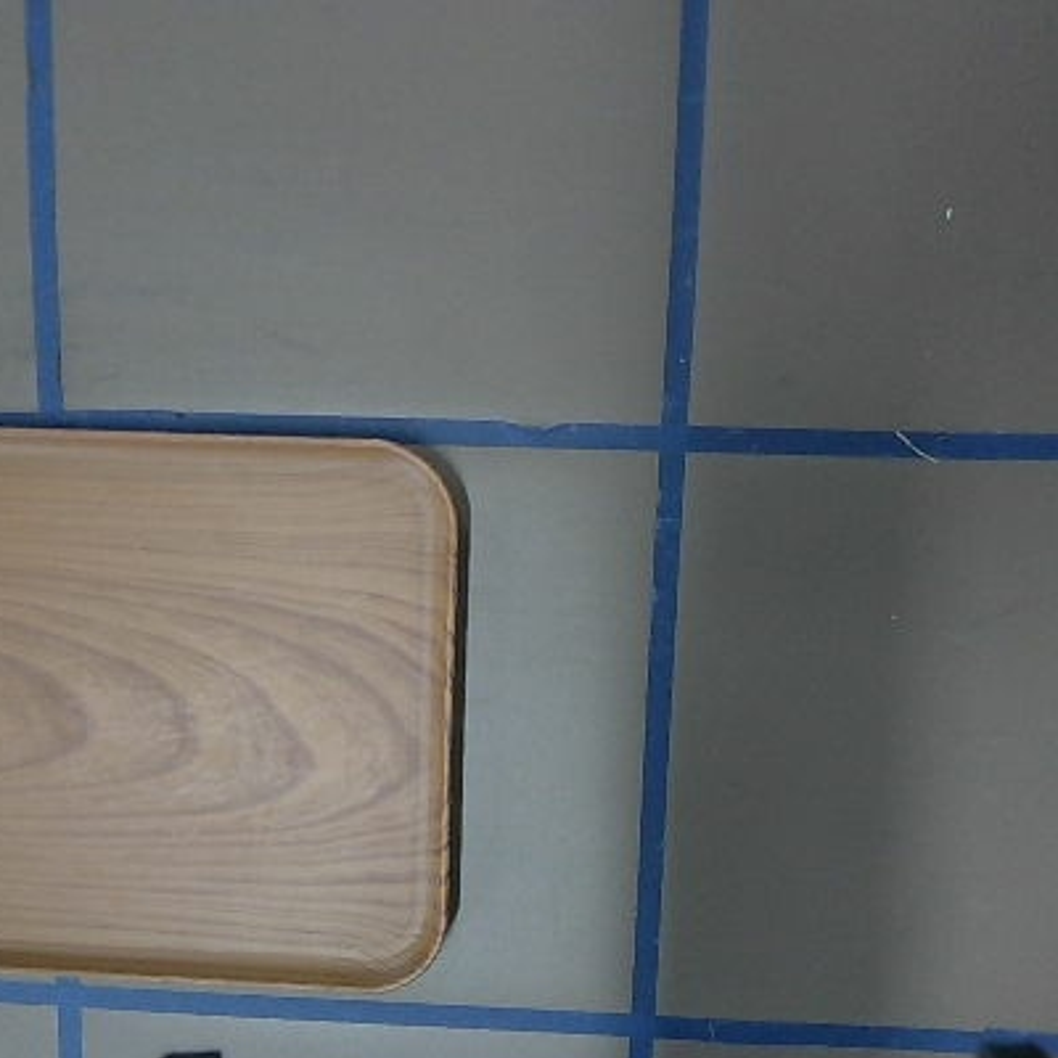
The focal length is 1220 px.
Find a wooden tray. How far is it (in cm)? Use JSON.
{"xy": [62, 699], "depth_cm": 49.4}
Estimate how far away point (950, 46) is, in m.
0.436
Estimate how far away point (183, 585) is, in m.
0.484
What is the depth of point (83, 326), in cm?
47.0
